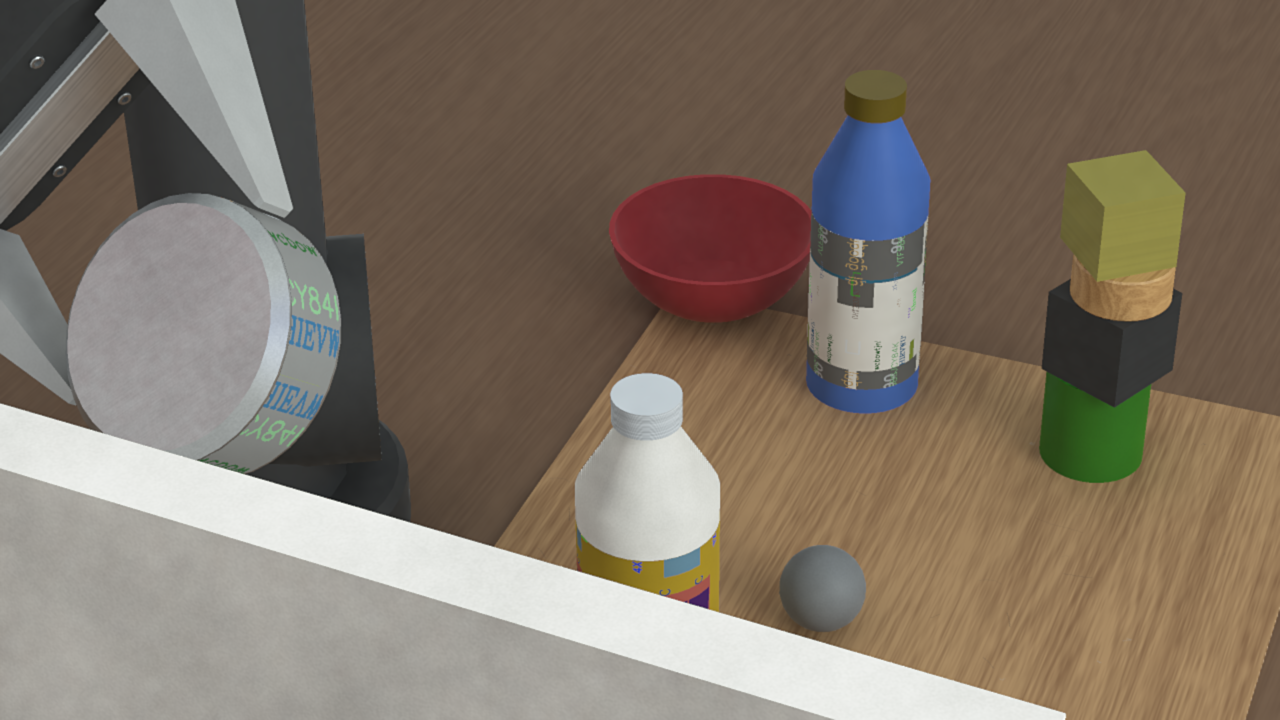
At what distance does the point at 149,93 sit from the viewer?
3.653 feet

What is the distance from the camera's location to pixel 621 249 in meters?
1.42

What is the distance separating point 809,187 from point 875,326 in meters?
0.24

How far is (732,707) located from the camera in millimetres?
526

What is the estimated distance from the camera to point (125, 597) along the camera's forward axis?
1.935 feet

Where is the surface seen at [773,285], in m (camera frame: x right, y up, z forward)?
(0.070, 0.039, 1.401)

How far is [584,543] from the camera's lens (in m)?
1.14

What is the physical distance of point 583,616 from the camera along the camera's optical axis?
54.2cm

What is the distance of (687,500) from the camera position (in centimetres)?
111.8

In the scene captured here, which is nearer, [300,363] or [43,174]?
[300,363]

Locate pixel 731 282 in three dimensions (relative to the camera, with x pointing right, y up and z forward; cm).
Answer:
(4.8, 4.0, 139.0)

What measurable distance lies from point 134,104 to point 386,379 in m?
0.31

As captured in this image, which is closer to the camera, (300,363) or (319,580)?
(319,580)

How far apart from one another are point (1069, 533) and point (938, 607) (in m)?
0.09

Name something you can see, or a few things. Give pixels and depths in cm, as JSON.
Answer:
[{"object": "bowl", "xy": [712, 245], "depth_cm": 148.3}, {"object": "bottle", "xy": [868, 254], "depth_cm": 131.4}]

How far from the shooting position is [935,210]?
5.038 feet

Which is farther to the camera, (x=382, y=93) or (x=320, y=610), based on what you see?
(x=382, y=93)

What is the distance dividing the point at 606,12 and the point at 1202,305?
0.48 metres
